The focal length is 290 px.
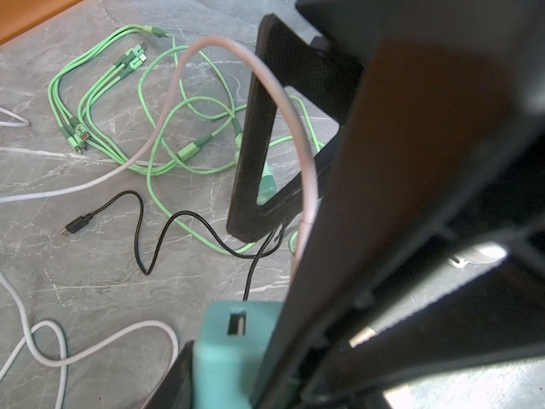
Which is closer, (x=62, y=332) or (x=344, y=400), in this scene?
(x=344, y=400)

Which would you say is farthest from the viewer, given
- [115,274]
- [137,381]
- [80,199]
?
[80,199]

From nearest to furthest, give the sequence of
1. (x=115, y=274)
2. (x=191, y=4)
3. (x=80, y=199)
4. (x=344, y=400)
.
(x=344, y=400) → (x=115, y=274) → (x=80, y=199) → (x=191, y=4)

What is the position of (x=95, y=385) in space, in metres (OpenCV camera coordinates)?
(-0.140, 0.133, 0.238)

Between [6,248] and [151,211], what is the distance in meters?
0.14

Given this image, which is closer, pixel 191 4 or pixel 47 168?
pixel 47 168

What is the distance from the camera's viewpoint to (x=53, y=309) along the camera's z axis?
25.9cm

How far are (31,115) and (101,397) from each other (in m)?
0.29

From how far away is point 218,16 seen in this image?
374 mm

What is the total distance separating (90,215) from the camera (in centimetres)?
28.0

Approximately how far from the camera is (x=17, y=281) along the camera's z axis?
0.879 feet

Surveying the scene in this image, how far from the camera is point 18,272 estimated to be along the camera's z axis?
0.887 ft

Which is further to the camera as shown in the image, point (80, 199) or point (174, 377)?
point (80, 199)

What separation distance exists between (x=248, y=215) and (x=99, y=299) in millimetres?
210

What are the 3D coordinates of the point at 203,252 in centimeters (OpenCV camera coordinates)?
(-6.4, 4.0, 27.0)

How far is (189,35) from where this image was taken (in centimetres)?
36.4

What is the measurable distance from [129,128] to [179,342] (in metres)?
0.21

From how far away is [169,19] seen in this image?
37.5 cm

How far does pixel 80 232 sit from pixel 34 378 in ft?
0.37

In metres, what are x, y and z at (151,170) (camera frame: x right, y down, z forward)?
(-0.112, -0.030, 0.271)

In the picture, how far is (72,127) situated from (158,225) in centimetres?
15.0

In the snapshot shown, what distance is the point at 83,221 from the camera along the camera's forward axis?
0.912 ft

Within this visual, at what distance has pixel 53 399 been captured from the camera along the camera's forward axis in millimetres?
236
